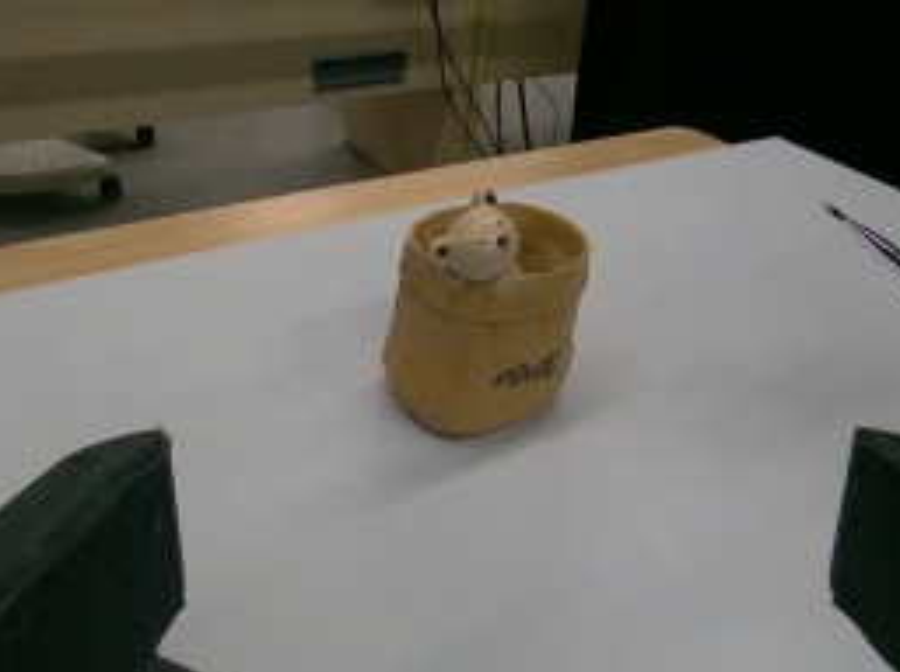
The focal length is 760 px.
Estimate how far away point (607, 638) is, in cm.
25.8
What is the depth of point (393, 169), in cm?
205.1
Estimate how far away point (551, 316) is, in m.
0.31
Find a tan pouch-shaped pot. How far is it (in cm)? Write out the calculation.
Location: (488, 323)
Endpoints: (461, 435), (506, 204)
Size in pixels = sqrt((506 - 461)^2 + (435 - 204)^2) = 235 px
Real size ≈ 9.7 cm
Depth = focal length * real size / size in pixels = 760 * 9.7 / 235 = 31.4 cm
